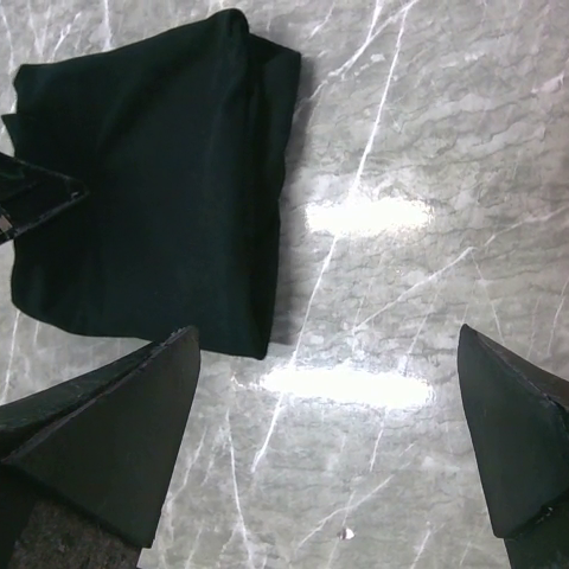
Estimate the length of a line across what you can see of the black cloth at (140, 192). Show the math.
Real span ≈ 21.9 cm
Endpoints: (125, 336), (158, 36)
Span in pixels = √((158 − 125)² + (336 − 36)²) = 302 px
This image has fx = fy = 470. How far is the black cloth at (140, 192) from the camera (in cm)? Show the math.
Depth = focal length × real span / span in pixels = 470 × 21.9 / 302 = 34.1 cm
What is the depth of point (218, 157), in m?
0.306
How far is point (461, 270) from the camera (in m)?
0.278
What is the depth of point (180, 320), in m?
0.332
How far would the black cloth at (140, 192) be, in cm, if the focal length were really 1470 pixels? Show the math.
Depth = focal length × real span / span in pixels = 1470 × 21.9 / 302 = 106.6 cm
